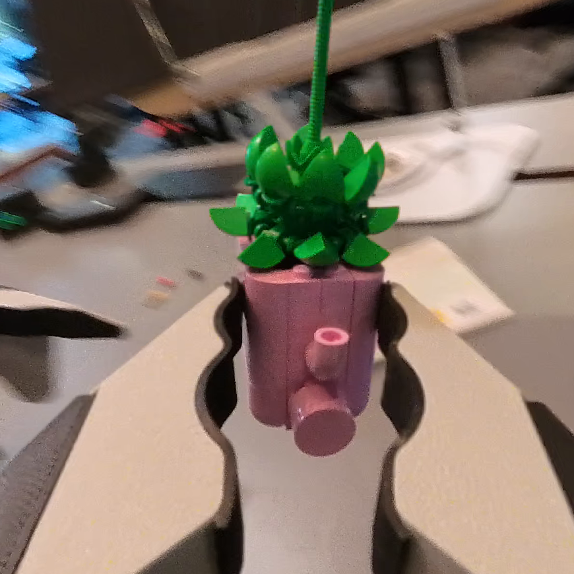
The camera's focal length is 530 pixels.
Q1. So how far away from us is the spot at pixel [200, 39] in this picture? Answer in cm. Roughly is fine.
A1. 38 cm

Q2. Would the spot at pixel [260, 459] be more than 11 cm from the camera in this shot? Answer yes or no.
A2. Yes

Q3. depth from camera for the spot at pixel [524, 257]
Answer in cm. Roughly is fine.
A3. 31 cm

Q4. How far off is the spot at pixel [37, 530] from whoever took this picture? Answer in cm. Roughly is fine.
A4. 7 cm

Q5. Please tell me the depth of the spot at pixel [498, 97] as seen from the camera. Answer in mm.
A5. 2646 mm

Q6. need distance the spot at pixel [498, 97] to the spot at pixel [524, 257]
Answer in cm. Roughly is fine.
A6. 265 cm

